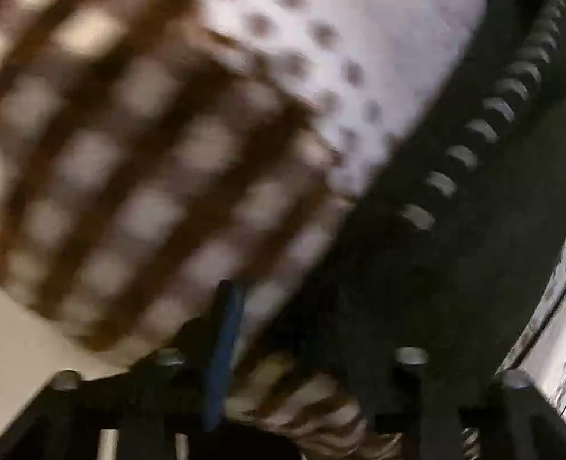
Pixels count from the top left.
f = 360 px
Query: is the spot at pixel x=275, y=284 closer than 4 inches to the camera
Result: no
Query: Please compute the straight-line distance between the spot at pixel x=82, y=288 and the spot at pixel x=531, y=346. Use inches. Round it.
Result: approximately 16 inches
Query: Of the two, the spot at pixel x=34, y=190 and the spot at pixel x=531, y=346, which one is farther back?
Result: the spot at pixel x=531, y=346
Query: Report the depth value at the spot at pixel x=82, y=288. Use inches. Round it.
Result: approximately 5 inches
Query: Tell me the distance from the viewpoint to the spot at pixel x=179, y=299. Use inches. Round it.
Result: approximately 5 inches
